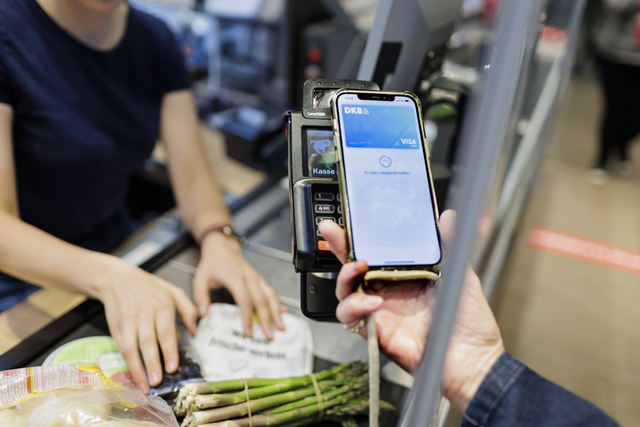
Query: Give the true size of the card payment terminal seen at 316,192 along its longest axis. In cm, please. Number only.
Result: 20.4
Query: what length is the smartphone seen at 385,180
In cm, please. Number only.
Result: 14.6
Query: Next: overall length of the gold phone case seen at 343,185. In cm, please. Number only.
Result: 14.6
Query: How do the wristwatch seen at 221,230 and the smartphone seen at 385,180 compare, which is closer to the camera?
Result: smartphone
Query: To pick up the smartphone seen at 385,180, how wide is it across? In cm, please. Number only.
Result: 7.3
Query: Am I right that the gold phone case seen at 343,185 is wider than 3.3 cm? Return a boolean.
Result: True
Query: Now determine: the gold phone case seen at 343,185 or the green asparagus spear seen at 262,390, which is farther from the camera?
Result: green asparagus spear
